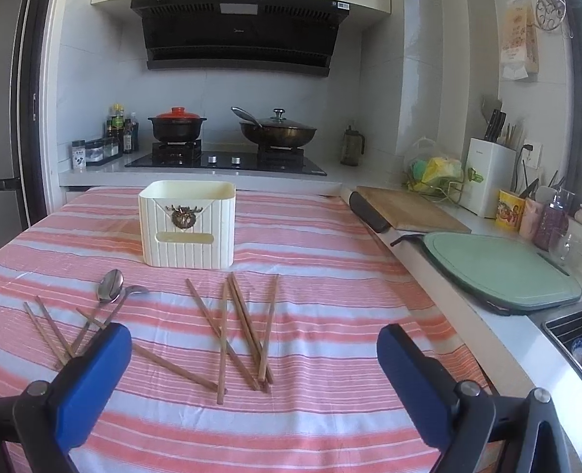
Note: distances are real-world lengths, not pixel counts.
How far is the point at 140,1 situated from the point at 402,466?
1.470 m

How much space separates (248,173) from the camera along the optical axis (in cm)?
99.5

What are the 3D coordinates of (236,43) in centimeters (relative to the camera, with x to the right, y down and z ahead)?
(-21.8, -87.5, 112.9)

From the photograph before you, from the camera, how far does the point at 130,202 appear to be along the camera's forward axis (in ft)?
2.501

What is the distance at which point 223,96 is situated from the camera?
1351mm

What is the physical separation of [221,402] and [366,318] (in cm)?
24.5

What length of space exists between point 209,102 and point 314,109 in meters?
0.533

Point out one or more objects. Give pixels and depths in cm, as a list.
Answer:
- wooden board (408, 211): 69.3 cm
- metal spoon (110, 286): 38.0 cm
- pink striped table (306, 410): 26.1 cm
- green board (500, 269): 45.5 cm
- cream utensil holder (186, 223): 45.3 cm

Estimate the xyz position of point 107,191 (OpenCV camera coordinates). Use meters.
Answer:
(-0.593, -0.149, 0.830)

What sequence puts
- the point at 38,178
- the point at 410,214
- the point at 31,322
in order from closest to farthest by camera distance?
the point at 31,322 < the point at 410,214 < the point at 38,178

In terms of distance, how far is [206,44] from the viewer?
1113 millimetres

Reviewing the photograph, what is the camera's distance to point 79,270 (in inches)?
16.59

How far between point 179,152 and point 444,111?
1.082m

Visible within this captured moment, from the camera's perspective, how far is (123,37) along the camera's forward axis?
1124mm

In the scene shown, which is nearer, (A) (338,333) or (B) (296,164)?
(A) (338,333)

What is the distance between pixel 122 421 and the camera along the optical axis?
20.4cm

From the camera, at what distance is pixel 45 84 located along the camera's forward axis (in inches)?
25.43
